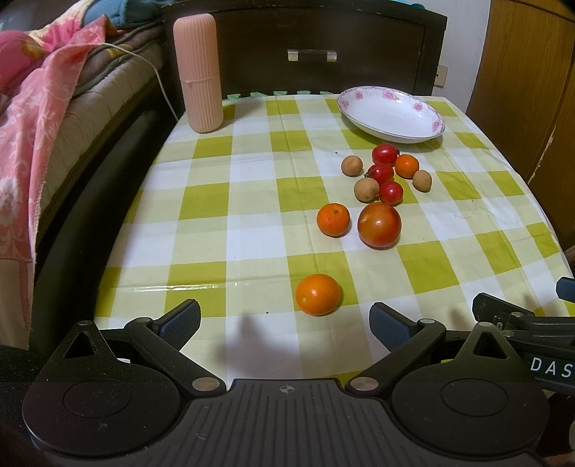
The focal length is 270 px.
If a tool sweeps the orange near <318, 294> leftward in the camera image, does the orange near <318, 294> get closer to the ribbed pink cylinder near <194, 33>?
Yes
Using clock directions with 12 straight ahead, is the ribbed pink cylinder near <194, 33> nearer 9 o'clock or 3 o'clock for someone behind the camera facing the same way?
9 o'clock
